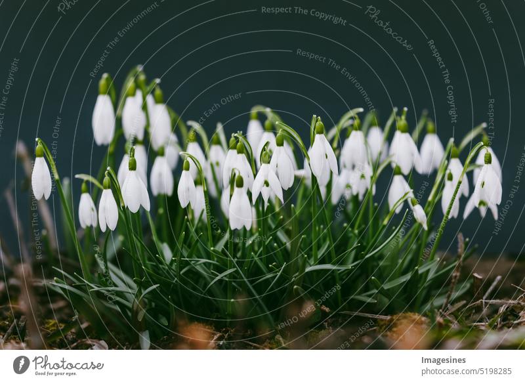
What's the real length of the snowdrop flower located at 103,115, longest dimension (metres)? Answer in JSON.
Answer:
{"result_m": 0.028}
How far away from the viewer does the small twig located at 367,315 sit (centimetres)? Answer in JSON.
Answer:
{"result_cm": 37.3}
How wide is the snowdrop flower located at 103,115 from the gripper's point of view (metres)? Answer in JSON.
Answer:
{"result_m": 0.009}
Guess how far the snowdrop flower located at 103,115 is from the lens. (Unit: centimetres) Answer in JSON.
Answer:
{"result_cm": 38.3}
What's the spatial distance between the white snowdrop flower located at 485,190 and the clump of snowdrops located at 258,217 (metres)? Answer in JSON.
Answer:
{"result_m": 0.090}
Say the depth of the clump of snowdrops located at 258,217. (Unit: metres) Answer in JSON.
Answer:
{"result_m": 0.384}
